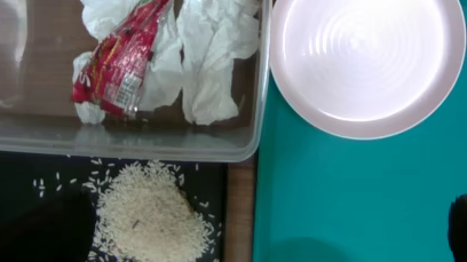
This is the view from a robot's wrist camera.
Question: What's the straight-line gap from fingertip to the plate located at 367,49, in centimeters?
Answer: Measured at the fingertips, my distance to the plate located at 367,49 is 29.9 centimetres.

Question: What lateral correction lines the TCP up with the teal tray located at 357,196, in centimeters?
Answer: Laterally, the teal tray located at 357,196 lies away from the gripper tips by 8.6 centimetres right.

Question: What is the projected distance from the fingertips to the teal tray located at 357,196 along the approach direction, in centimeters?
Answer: The fingertips would come level with the teal tray located at 357,196 after a forward move of 21.7 centimetres.

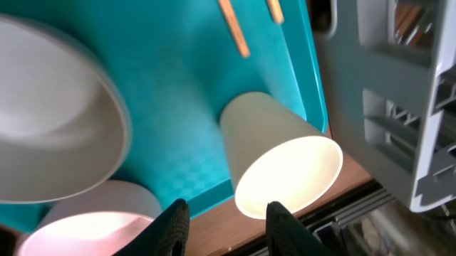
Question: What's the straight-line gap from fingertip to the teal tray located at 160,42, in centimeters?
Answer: Measured at the fingertips, my distance to the teal tray located at 160,42 is 12.6 centimetres.

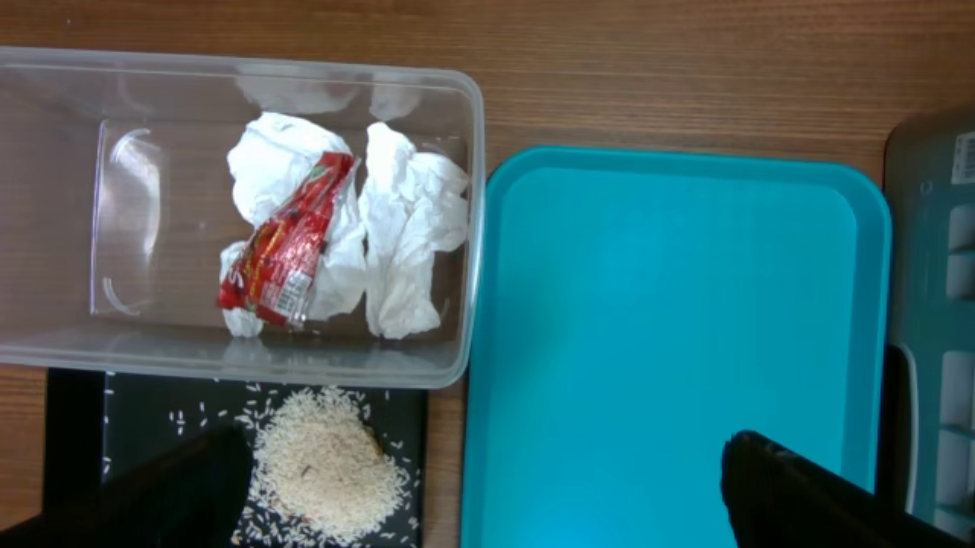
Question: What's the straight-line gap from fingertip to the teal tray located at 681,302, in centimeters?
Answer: Measured at the fingertips, my distance to the teal tray located at 681,302 is 32.0 centimetres.

